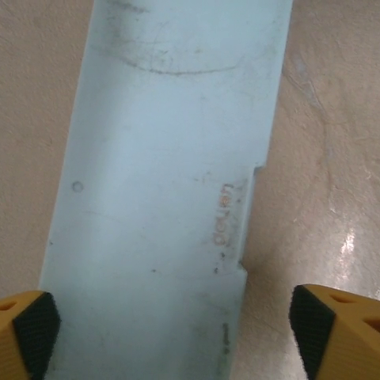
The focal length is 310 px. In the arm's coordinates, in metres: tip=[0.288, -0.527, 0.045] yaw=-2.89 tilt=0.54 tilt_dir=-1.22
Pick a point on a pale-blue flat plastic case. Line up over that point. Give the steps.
Pale-blue flat plastic case: at (162, 182)
Where the gripper would land: (169, 300)
Error right in the image ≈ -0.002 m
Error up in the image ≈ 0.036 m
Image right, in the arm's axes = (cos(yaw), sin(yaw)) = (cos(-2.89), sin(-2.89)) = (-0.969, -0.249)
Image up, in the arm's axes = (-sin(yaw), cos(yaw)) = (0.249, -0.969)
Move = error right × image right + error up × image up = -0.002 × (-0.969, -0.249) + 0.036 × (0.249, -0.969) = (0.011, -0.034) m
New position = tip + move = (0.288, -0.527) + (0.011, -0.034) = (0.299, -0.561) m
Length of the move = √(0.011² + (-0.034)²) = 0.036 m
Lined up before the move (within 0.02 m)? 0.036 ≥ 0.02, so no
